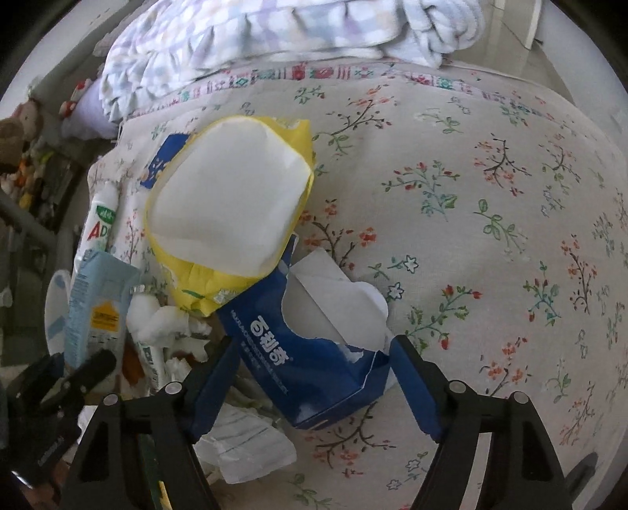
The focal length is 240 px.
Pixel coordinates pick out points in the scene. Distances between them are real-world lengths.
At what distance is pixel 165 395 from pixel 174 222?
75 mm

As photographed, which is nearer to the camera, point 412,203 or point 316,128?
point 412,203

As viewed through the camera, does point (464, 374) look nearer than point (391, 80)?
Yes

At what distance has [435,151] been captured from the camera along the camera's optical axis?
14.2 centimetres

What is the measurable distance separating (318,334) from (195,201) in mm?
87

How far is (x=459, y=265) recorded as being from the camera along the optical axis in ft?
0.415

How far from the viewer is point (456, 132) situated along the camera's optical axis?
14.1 centimetres

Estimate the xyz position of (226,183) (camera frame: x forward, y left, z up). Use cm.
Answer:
(10.5, 4.3, 4.5)

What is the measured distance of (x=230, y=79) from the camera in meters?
0.201

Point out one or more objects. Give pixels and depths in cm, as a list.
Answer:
- torn blue tissue box [306,353]: 10.9 cm
- yellow wipes pack [232,204]: 10.6 cm

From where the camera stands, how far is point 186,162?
0.329 feet

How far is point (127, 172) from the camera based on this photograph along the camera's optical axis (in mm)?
220

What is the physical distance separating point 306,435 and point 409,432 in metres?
0.063

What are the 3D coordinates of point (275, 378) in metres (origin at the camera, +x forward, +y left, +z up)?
(0.112, 0.020, -0.051)

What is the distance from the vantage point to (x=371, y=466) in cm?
11.3

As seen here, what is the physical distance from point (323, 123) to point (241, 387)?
200 millimetres

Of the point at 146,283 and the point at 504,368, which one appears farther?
the point at 146,283

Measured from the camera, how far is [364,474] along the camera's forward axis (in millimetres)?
113
